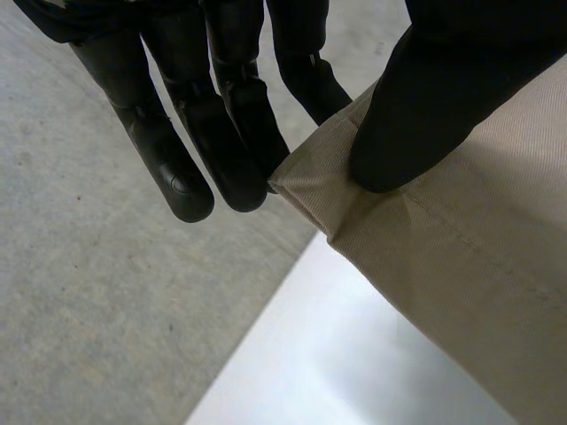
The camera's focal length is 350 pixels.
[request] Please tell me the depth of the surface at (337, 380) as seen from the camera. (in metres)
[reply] About 0.274m.
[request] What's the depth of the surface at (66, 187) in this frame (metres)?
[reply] Estimated at 0.487m.
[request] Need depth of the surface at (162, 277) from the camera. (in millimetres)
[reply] Depth: 515mm.
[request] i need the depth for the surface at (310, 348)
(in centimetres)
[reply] 34.2cm from the camera.
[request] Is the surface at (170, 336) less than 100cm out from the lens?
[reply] yes
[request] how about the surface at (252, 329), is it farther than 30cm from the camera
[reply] yes
